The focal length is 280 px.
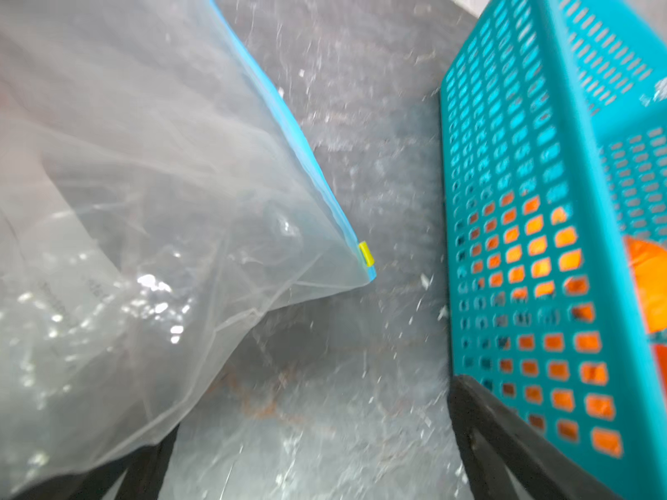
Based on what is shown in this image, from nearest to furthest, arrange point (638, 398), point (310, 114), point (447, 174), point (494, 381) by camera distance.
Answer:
point (638, 398)
point (494, 381)
point (310, 114)
point (447, 174)

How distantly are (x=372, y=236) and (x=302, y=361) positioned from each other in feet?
0.289

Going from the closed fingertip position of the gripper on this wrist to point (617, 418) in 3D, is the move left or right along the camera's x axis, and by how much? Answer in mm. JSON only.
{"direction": "right", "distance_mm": 105}

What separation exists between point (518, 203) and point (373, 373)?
0.399 feet

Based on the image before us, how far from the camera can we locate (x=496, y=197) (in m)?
0.178

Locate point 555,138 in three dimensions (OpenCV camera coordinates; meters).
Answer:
(0.108, -0.052, 0.142)

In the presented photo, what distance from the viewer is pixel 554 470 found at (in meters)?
0.064

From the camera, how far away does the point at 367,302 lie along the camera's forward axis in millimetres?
179

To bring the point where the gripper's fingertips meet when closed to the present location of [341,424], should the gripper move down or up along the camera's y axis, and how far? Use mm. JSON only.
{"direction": "down", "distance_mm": 40}

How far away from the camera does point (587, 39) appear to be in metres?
0.253

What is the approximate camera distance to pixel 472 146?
0.207m

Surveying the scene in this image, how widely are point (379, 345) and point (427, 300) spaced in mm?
51

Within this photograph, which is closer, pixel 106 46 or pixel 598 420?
pixel 598 420

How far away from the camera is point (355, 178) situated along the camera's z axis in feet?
0.652

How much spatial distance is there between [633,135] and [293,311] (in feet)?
1.296

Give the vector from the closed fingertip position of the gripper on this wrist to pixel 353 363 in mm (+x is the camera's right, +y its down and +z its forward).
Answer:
(17, 14, 68)

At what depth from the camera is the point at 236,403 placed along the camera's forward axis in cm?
13.2

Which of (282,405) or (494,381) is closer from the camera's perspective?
(282,405)

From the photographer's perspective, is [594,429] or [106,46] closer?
[594,429]

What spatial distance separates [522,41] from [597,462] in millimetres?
201

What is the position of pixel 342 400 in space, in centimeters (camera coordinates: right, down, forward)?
(0.4, 7.7, 15.7)

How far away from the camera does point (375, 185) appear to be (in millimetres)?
206

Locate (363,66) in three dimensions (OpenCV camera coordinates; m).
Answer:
(0.025, -0.145, 0.232)

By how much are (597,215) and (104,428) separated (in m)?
0.212

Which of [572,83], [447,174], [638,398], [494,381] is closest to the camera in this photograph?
[638,398]

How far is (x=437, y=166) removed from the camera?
244 millimetres

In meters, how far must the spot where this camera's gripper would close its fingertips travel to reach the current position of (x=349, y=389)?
0.070
